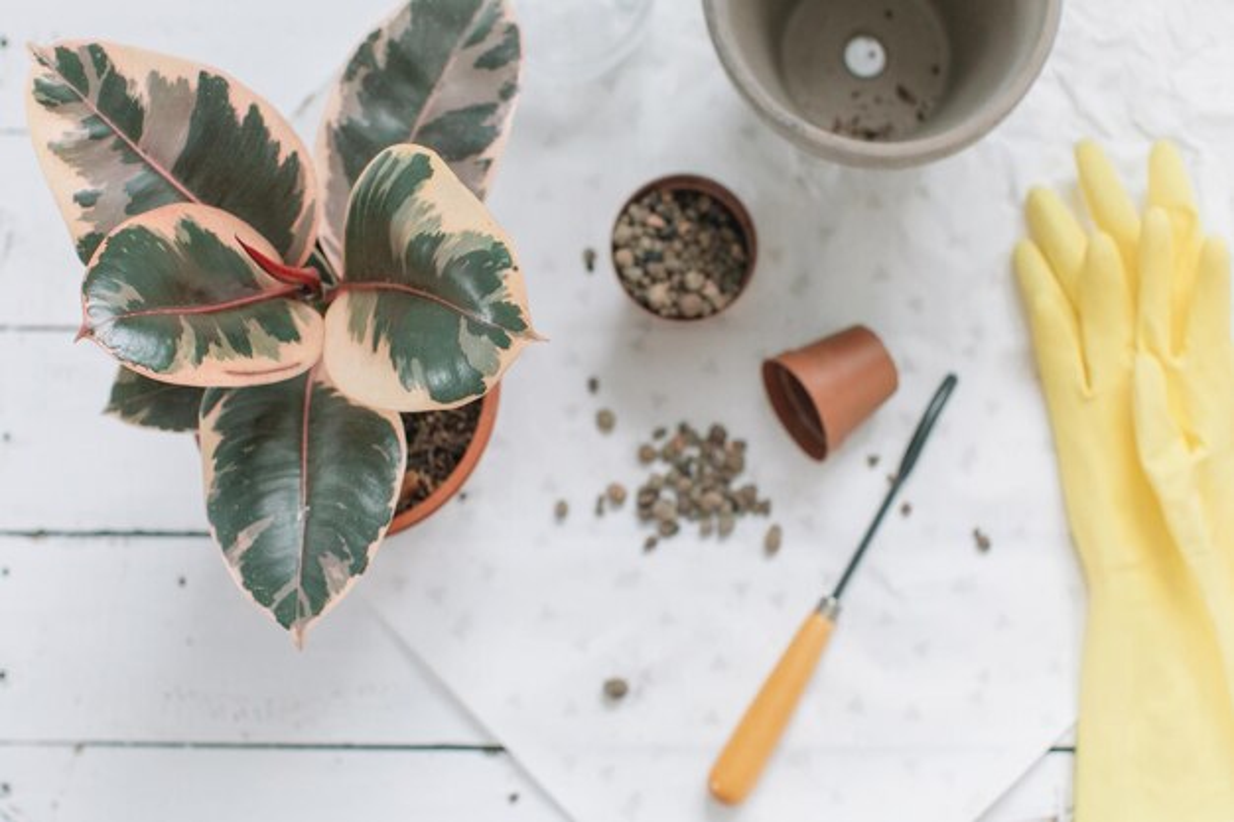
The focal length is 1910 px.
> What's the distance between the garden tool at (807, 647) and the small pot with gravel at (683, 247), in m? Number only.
0.189
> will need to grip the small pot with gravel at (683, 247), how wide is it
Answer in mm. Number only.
66
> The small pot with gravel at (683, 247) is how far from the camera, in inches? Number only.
34.1
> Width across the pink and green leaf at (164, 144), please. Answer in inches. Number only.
3.2
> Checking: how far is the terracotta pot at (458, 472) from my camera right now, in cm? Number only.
80.9
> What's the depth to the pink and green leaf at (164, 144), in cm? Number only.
68.6
